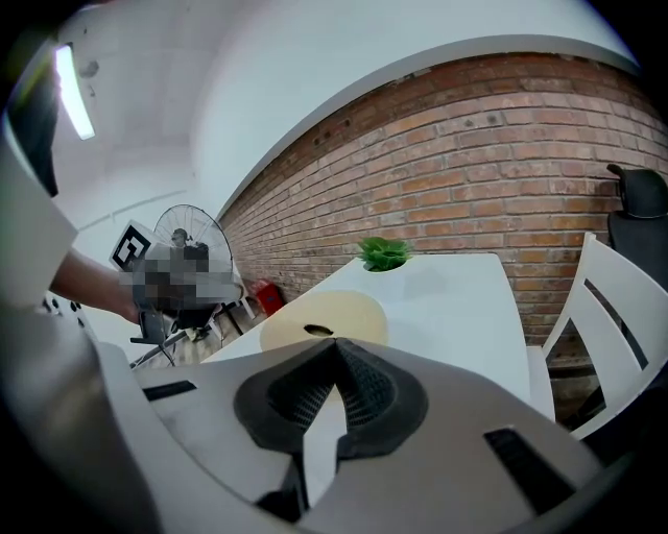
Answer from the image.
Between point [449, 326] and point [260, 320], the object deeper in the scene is point [260, 320].
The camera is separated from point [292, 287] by 141.8 cm.
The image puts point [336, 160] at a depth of 68.4 cm.
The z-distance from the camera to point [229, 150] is 101.6 cm.
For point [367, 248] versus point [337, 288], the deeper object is point [337, 288].
